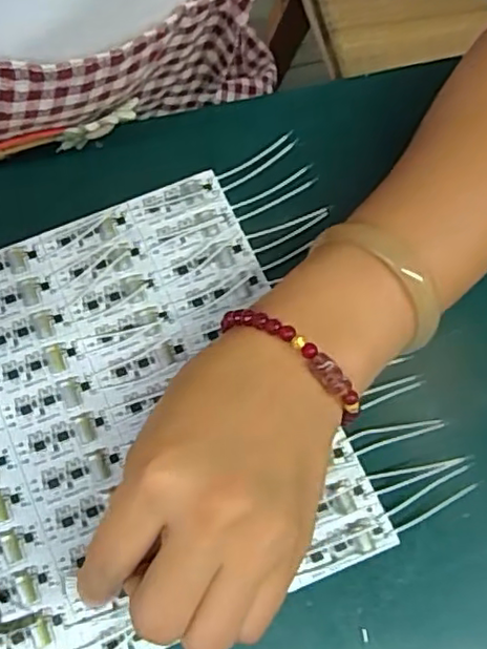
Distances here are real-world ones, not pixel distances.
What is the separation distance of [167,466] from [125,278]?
0.13 metres

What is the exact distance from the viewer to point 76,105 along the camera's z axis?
25.5 centimetres

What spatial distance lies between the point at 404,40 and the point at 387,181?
47.6 centimetres

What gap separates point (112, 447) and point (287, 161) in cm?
16.4

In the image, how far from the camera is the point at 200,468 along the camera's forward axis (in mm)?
193

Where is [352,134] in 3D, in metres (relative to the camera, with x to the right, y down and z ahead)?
(0.049, -0.089, 0.328)

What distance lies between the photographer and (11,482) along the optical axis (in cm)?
26.7

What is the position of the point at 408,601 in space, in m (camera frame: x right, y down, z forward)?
(0.069, 0.118, 0.275)

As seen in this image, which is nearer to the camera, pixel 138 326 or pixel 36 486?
pixel 36 486

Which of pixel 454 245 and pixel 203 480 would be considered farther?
pixel 454 245

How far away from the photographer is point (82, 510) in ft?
0.88

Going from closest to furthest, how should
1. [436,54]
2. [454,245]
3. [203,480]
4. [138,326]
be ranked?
[203,480] < [454,245] < [138,326] < [436,54]

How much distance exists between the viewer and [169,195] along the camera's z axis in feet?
1.07

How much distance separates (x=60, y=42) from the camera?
0.720 feet

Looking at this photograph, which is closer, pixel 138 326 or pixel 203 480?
pixel 203 480

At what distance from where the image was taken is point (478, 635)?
0.27 m

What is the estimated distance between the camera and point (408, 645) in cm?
26.8

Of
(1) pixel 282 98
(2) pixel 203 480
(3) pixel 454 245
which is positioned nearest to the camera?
(2) pixel 203 480

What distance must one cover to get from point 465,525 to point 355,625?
0.07 m

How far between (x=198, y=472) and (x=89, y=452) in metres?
0.10

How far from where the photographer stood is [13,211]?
0.32m

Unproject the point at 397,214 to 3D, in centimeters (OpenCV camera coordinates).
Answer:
(5.7, -4.0, 26.2)

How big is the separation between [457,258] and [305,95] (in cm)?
12.7
